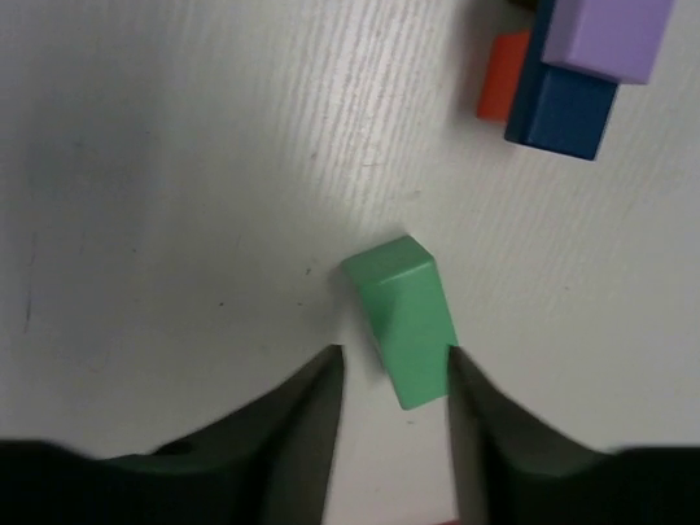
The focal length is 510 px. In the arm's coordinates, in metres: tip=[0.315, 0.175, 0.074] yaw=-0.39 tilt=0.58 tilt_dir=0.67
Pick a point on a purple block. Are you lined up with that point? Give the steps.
Purple block: at (606, 29)
Where the gripper would land: (366, 312)
Error right in the picture: about 0.061 m
Error up in the picture: about 0.089 m
Picture right, in the arm's axes = (cos(yaw), sin(yaw)) = (cos(-0.39), sin(-0.39)) = (0.925, -0.380)
Picture up, in the arm's axes = (-sin(yaw), cos(yaw)) = (0.380, 0.925)
Move = error right * picture right + error up * picture up = 0.061 * (0.925, -0.380) + 0.089 * (0.380, 0.925) = (0.090, 0.059) m
Goal = tip + move = (0.315, 0.175) + (0.090, 0.059) = (0.405, 0.234) m
Length of the move = sqrt(0.090^2 + 0.059^2) = 0.108 m
Lined up (within 0.02 m)? 0.108 >= 0.02, so no
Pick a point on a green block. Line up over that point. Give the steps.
Green block: at (396, 278)
Where the gripper would land: (366, 312)
Error right in the picture: about 0.012 m
Error up in the picture: about 0.011 m
Picture right, in the arm's axes = (cos(yaw), sin(yaw)) = (cos(-0.39), sin(-0.39)) = (0.925, -0.380)
Picture up, in the arm's axes = (-sin(yaw), cos(yaw)) = (0.380, 0.925)
Move = error right * picture right + error up * picture up = 0.012 * (0.925, -0.380) + 0.011 * (0.380, 0.925) = (0.015, 0.006) m
Goal = tip + move = (0.315, 0.175) + (0.015, 0.006) = (0.330, 0.181) m
Length of the move = sqrt(0.015^2 + 0.006^2) = 0.016 m
Lined up before moving (within 0.02 m)? 0.016 < 0.02, so yes
